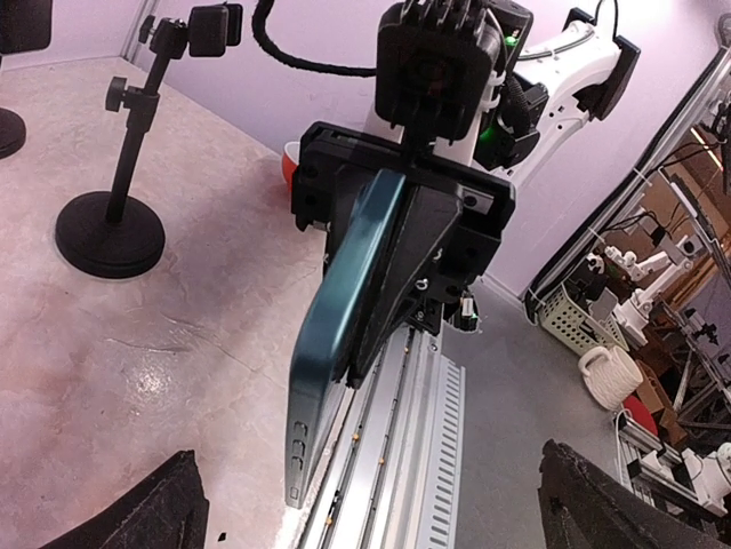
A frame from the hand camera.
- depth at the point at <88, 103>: 469 millimetres
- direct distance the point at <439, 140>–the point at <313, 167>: 56 millimetres
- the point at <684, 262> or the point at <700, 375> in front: the point at <684, 262>
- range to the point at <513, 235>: 741 millimetres
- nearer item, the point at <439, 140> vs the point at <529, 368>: the point at <439, 140>
